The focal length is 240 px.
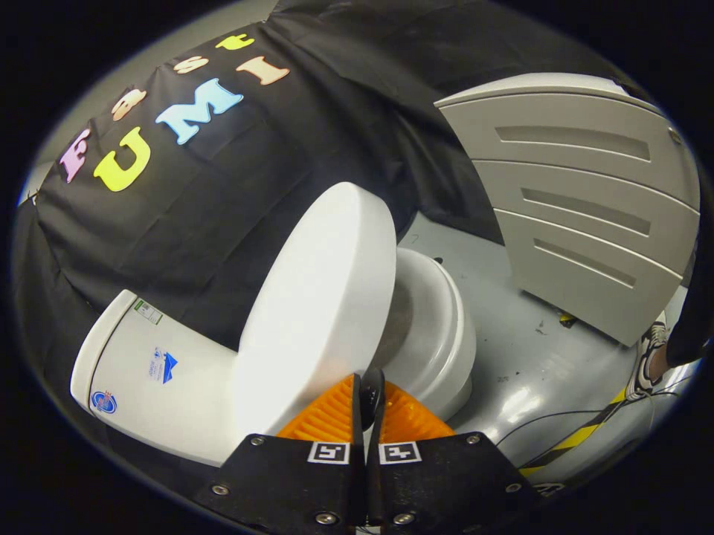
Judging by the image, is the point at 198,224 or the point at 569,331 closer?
the point at 569,331

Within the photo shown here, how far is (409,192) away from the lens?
111.9cm

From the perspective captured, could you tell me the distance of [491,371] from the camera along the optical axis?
1.533 ft

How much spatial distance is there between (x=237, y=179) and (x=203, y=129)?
0.346 m

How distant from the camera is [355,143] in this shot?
97.5cm

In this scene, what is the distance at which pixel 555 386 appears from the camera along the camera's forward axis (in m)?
0.340

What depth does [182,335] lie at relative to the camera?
1.174 ft

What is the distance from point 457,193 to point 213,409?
3.733 ft

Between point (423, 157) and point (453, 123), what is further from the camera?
point (423, 157)

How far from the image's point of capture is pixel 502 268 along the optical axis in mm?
660

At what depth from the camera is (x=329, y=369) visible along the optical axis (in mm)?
127

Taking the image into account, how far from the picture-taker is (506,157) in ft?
0.887

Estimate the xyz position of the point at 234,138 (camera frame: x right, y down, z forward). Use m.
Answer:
(-0.514, -0.617, 0.782)

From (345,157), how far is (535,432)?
1259 mm

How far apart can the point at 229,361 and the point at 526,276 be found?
2.210ft

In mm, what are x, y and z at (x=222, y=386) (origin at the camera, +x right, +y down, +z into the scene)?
(-238, 231, 326)

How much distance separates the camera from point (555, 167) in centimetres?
20.6

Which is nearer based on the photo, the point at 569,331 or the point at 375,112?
the point at 569,331

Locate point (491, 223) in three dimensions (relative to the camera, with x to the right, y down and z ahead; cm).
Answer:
(51.9, -20.3, 82.9)

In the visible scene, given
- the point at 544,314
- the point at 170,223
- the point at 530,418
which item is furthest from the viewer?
the point at 170,223

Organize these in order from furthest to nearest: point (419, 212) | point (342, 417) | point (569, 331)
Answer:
point (419, 212) → point (569, 331) → point (342, 417)

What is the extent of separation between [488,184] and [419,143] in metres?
0.688

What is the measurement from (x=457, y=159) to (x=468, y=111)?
0.709 metres
